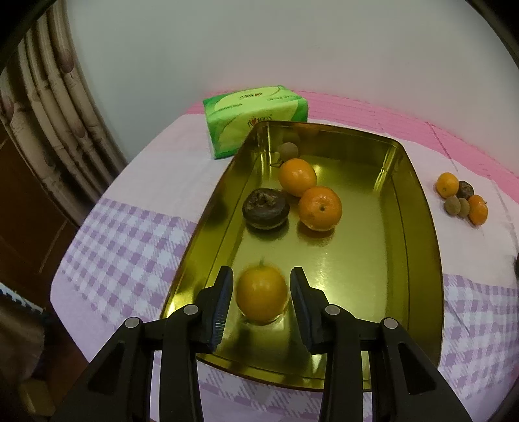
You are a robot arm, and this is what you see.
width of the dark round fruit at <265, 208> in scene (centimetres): 4
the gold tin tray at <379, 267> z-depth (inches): 6
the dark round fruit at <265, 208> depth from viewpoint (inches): 7
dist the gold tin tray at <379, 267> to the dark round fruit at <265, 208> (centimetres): 11
